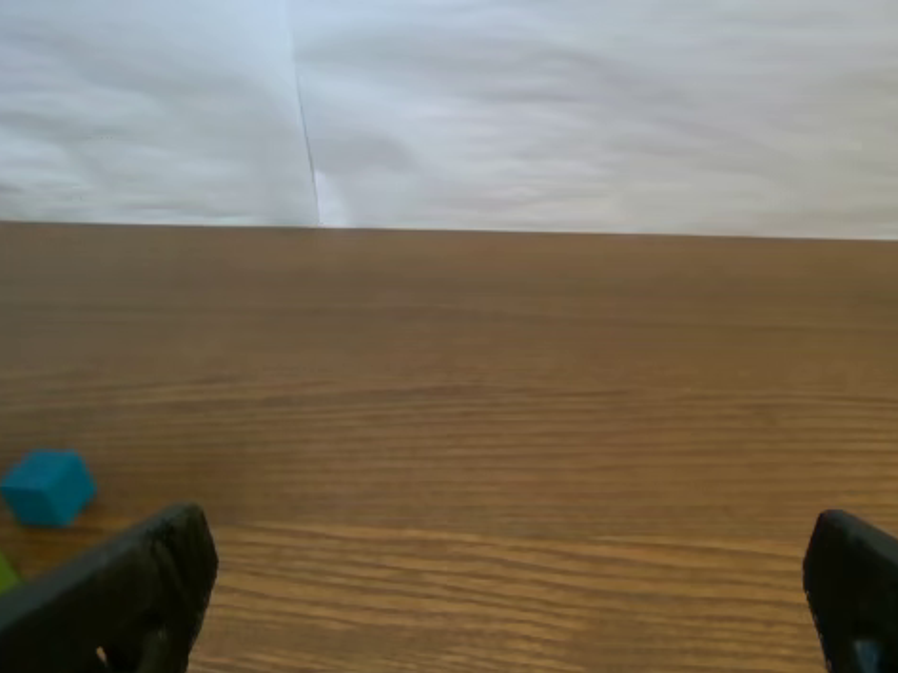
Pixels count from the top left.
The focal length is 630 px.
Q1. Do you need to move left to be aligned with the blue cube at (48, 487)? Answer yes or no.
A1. yes

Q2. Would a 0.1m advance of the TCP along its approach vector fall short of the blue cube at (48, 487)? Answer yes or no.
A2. yes

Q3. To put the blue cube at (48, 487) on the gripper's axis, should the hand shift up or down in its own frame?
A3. down

